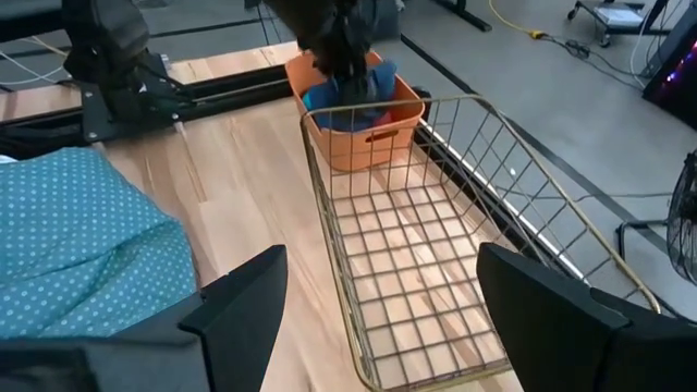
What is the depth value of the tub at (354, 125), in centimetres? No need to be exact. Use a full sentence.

From where the picture was taken, the tub at (354, 125) is about 45 centimetres away.

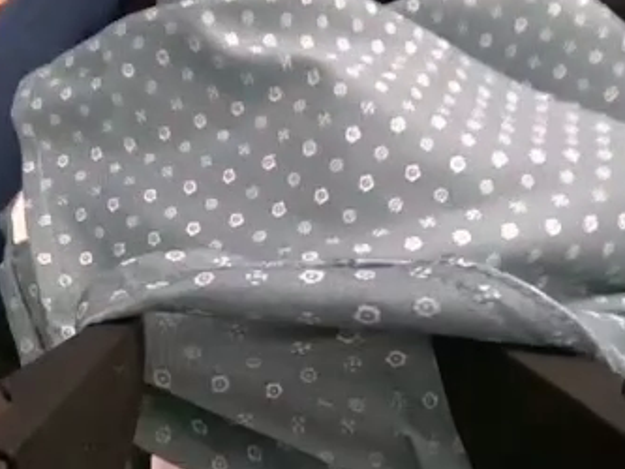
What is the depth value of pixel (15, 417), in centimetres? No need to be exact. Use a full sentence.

From where the picture was taken, pixel (15, 417) is about 6 centimetres away.

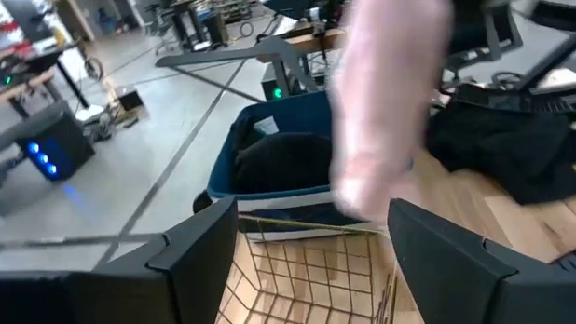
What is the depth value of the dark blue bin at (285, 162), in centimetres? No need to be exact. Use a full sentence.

From where the picture was taken, the dark blue bin at (285, 162) is about 41 centimetres away.

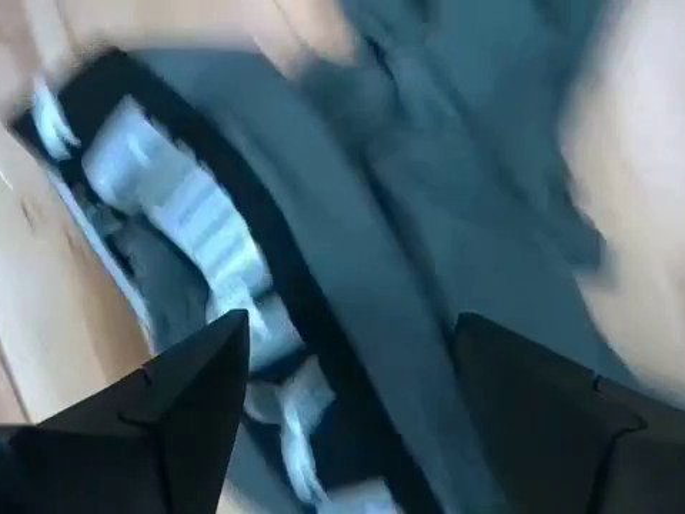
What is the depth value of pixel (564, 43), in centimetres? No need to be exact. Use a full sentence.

From where the picture was taken, pixel (564, 43) is about 17 centimetres away.

